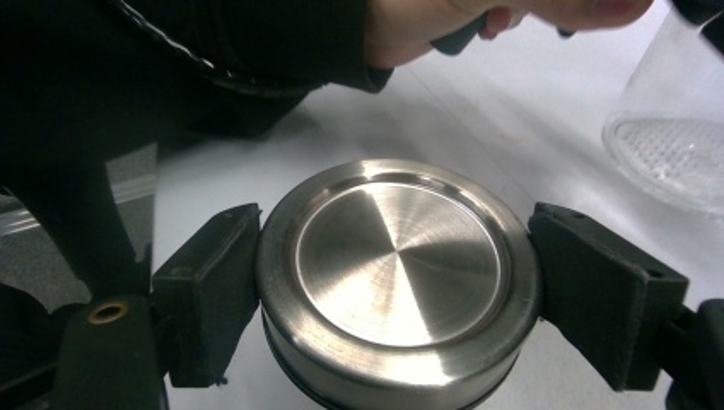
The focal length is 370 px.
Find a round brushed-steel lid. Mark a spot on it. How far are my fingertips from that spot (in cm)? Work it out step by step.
Where the fingertips would meet: at (390, 226), depth ≈ 11.2 cm
Round brushed-steel lid: at (398, 277), depth ≈ 8.2 cm
Forward = object depth - fingertip depth = 8.2 - 11.2 = -3.0 cm
Right of the fingertips ≈ -0.1 cm
Down from the fingertips ≈ 1.0 cm
Straight-line distance = sqrt(forward^2 + right^2 + down^2) = sqrt((-3.0)^2 + (-0.1)^2 + 1.0^2) = 3.2 cm
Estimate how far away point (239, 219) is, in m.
0.083
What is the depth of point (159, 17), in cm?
18.2
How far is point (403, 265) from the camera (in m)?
0.085
